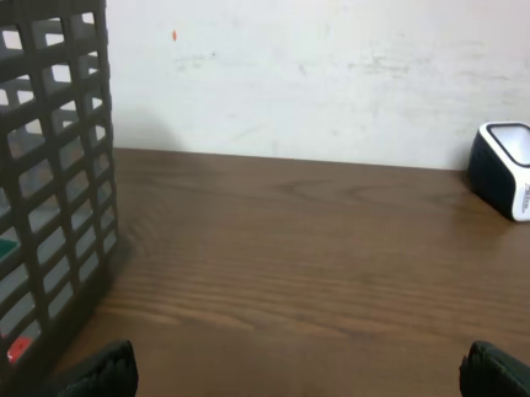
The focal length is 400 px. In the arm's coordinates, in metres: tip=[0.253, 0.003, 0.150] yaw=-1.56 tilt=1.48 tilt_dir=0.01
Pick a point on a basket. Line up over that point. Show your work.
Basket: pixel (7, 186)
Where the gripper would land: below the image
Error right in the image ≈ -0.153 m
Error up in the image ≈ 0.125 m
Image right, in the arm's axes = (cos(yaw), sin(yaw)) = (cos(-1.56), sin(-1.56)) = (0.011, -1.000)
Image up, in the arm's axes = (-sin(yaw), cos(yaw)) = (1.000, 0.011)
Move = error right × image right + error up × image up = -0.153 × (0.011, -1.000) + 0.125 × (1.000, 0.011) = (0.123, 0.154) m
Goal = tip + move = (0.253, 0.003) + (0.123, 0.154) = (0.376, 0.157) m
Distance to move = √(0.123² + 0.154²) = 0.197 m
Lined up before moving (within 0.02 m)? 0.197 ≥ 0.02, so no
